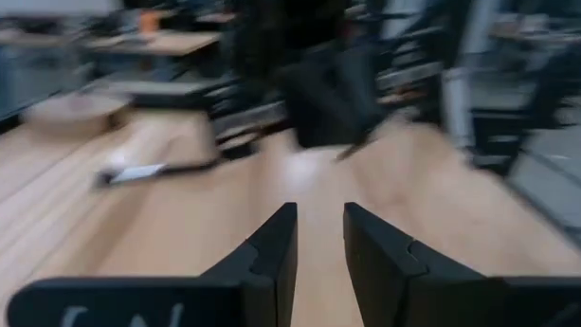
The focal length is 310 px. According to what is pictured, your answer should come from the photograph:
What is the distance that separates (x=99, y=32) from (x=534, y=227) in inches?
85.70

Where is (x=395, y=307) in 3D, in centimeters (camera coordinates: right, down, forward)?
(2.2, 3.1, 6.5)

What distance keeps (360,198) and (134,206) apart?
25.2 cm

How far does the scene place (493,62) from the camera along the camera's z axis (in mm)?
3734

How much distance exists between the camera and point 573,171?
225.3 cm

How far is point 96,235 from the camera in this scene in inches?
11.24

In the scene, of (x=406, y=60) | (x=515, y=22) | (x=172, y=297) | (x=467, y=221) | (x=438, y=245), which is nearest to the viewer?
(x=172, y=297)

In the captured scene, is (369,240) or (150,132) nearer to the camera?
(369,240)

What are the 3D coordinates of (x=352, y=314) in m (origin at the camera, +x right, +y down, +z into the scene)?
(0.046, 0.112, 0.226)

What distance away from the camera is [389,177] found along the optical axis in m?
0.410

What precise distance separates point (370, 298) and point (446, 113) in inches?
21.80

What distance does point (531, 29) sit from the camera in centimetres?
347.8

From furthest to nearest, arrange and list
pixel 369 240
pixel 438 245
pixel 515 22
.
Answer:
pixel 515 22 → pixel 438 245 → pixel 369 240

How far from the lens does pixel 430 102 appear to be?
1.928ft

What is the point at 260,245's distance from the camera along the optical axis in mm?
73

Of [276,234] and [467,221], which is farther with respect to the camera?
[467,221]

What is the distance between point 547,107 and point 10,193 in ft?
2.856

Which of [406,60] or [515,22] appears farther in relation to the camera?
[515,22]

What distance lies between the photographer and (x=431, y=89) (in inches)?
22.84

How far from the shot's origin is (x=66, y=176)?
37.2 cm

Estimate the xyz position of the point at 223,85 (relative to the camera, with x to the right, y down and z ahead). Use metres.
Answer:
(-0.049, -0.057, 0.224)

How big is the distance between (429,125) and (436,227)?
33.4 centimetres

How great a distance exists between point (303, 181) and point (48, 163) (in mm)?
332
